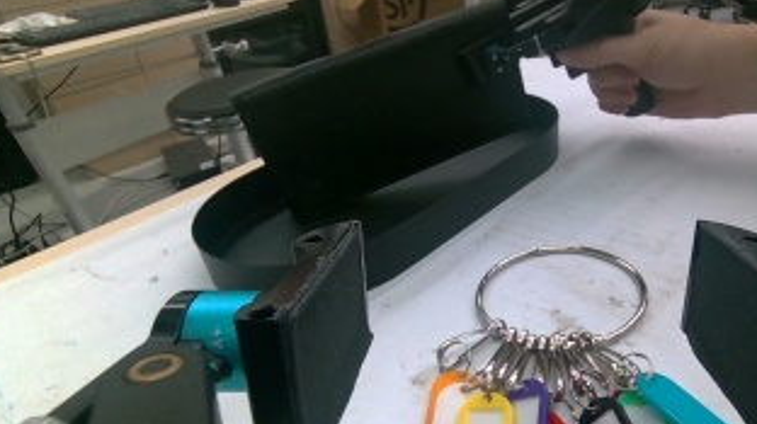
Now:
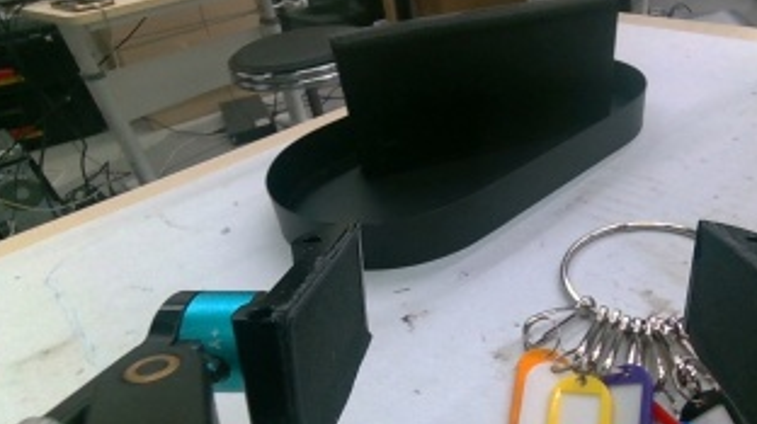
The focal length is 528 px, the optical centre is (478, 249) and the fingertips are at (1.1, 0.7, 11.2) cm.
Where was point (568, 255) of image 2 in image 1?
[484, 281]
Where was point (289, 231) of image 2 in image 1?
[218, 277]
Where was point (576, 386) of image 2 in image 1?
[482, 403]
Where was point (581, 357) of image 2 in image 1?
[487, 376]
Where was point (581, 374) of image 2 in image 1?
[487, 391]
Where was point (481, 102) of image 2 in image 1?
[402, 141]
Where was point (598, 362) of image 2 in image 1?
[504, 379]
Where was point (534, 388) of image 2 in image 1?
[445, 409]
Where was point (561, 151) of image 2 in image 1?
[477, 183]
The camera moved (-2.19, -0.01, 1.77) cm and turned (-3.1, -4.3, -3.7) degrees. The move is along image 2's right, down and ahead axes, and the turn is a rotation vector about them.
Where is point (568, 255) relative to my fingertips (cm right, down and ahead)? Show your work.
Match in image 1: (484, 281)
Lens distortion: small
With the camera's turn undone = (484, 281) rotated by (3.1, 4.3, 3.7) degrees = (523, 254)
Parallax in x = 523 − 568 = -45 px
Pixels from centre = 523 − 478 = 45 px
Depth = (focal length × move right − pixels from centre × move ahead) ÷ parallax = (528 × (-2.19) − 45 × 1.77) ÷ (-45) = (-1156.32 − 79.65) ÷ (-45) = -1235.97 ÷ (-45) = 27.5 cm
Right of the camera = (x − centre x) × depth ÷ focal length = (568 − 478) × 27.5 ÷ 528 = 4.7 cm
Down from the camera = (y − centre y) × depth ÷ focal length = (255 − 249) × 27.5 ÷ 528 = 0.3 cm
From the fingertips = (right, down, depth) − fingertips = (4.7, 0.3, 27.5) − (1.1, 0.7, 11.2) = (3.6, -0.4, 16.3) cm
Between the fingers? no
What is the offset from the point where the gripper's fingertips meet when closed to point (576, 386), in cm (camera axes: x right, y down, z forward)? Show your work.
Match in image 1: (482, 403)
Lens distortion: small
With the camera's turn undone = (482, 403) rotated by (3.1, 4.3, 3.7) degrees = (512, 374)
Parallax in x = 512 − 576 = -64 px
Pixels from centre = 512 − 478 = 34 px
Depth = (focal length × move right − pixels from centre × move ahead) ÷ parallax = (528 × (-2.19) − 34 × 1.77) ÷ (-64) = (-1156.32 − 60.18) ÷ (-64) = -1216.5 ÷ (-64) = 19.0 cm
Right of the camera = (x − centre x) × depth ÷ focal length = (576 − 478) × 19.0 ÷ 528 = 3.5 cm
Down from the camera = (y − centre y) × depth ÷ focal length = (386 − 249) × 19.0 ÷ 528 = 4.9 cm
From the fingertips = (right, down, depth) − fingertips = (3.5, 4.9, 19.0) − (1.1, 0.7, 11.2) = (2.4, 4.2, 7.8) cm
Between the fingers? no
